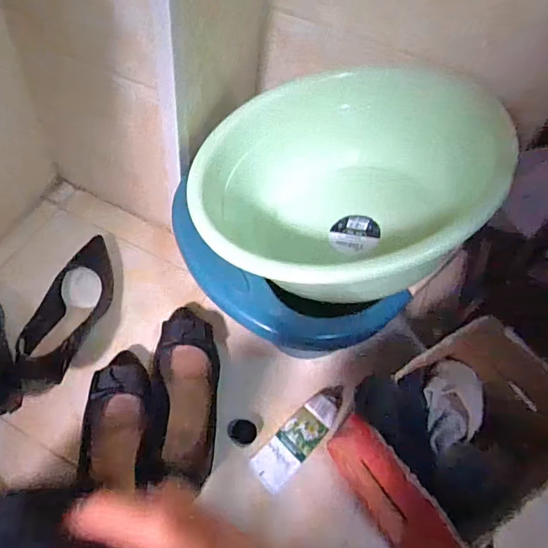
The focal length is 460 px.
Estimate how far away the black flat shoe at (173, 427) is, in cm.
59.6
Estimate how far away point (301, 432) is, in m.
0.575
